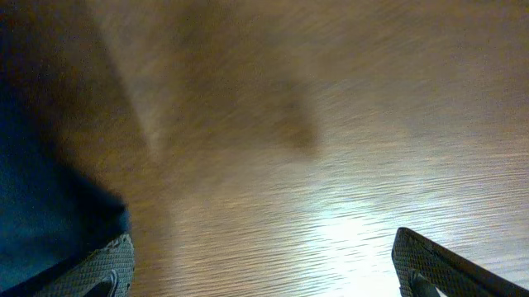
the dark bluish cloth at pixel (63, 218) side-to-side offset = Left: 0.081 meters.
